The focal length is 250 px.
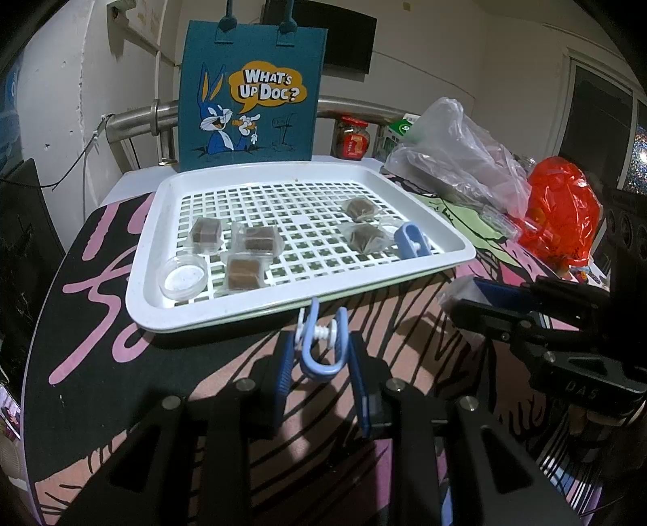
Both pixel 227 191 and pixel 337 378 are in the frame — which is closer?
pixel 337 378

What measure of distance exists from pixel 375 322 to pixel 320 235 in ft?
0.345

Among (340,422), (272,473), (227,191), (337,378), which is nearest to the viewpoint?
(272,473)

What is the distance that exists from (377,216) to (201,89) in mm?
360

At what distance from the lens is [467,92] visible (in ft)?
5.297

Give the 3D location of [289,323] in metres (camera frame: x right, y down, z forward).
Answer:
(-0.022, 0.036, 0.174)

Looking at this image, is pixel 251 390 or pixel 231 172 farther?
pixel 231 172

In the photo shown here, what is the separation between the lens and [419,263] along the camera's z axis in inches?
7.42

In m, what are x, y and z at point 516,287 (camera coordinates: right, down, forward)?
(0.138, 0.010, 0.134)

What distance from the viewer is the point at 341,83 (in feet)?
4.341

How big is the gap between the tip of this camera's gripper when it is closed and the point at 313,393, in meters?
0.038

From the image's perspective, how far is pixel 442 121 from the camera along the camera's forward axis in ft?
1.204

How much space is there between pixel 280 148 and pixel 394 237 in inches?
12.45

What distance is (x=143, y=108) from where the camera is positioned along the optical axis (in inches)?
12.43

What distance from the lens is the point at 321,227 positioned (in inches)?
10.09

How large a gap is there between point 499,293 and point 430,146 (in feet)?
1.320

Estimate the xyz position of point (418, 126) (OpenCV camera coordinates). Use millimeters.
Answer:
(203, -305, 421)

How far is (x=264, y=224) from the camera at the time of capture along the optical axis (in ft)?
0.814

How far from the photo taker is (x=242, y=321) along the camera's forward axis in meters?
0.169

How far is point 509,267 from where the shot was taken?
28.2 cm

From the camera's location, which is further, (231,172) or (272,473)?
(231,172)

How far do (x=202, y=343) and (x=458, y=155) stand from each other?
1.662ft

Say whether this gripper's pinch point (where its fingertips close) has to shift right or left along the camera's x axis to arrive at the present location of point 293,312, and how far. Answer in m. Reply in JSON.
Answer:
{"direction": "left", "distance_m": 0.020}

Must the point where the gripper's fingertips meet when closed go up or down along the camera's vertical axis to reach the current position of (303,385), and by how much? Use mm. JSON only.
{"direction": "down", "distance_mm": 34}

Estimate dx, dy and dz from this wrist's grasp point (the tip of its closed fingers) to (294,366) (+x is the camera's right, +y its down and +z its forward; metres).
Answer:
(-0.016, 0.024, 0.019)

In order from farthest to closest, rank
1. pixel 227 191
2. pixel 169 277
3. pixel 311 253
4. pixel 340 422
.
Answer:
pixel 227 191
pixel 311 253
pixel 169 277
pixel 340 422

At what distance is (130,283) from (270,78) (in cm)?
41.1
